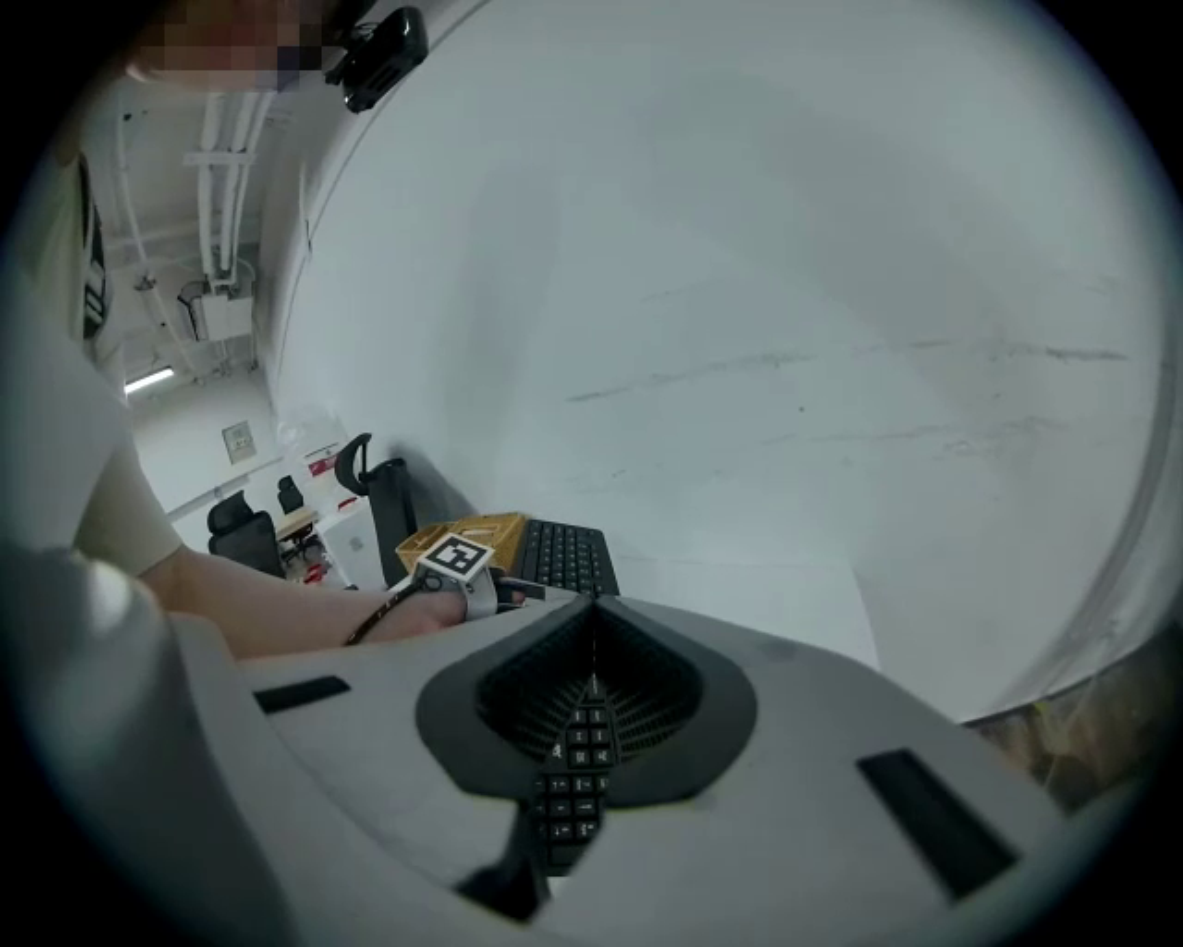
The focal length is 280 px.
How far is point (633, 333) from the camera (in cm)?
35.9
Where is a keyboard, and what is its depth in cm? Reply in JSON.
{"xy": [561, 557], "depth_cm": 41.6}
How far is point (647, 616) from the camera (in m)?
0.089
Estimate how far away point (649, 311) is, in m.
0.337
